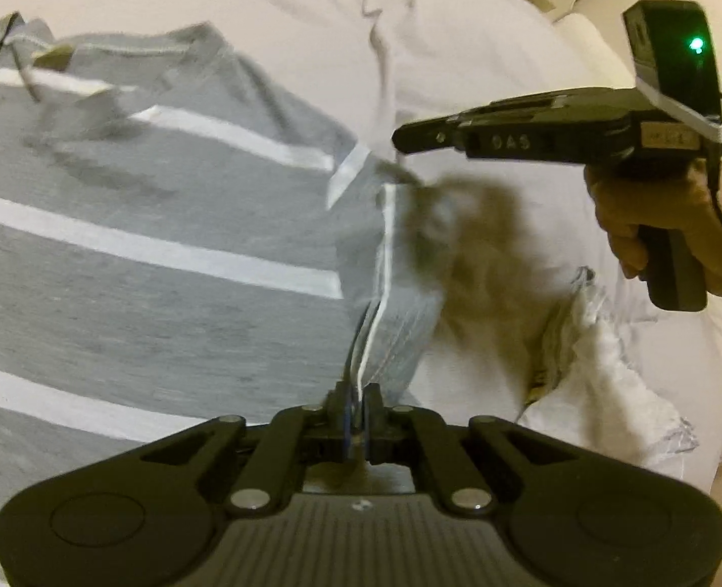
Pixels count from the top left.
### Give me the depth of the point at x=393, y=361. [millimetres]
Looks like 187 millimetres.

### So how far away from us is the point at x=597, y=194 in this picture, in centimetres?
Somewhere near 16.2 centimetres.

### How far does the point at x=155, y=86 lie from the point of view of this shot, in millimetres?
About 167 millimetres.

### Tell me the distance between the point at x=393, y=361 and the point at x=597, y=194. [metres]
Somewhere around 0.139 metres.

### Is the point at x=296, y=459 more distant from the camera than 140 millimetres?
no

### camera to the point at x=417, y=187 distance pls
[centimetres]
It's 24.7 centimetres away.

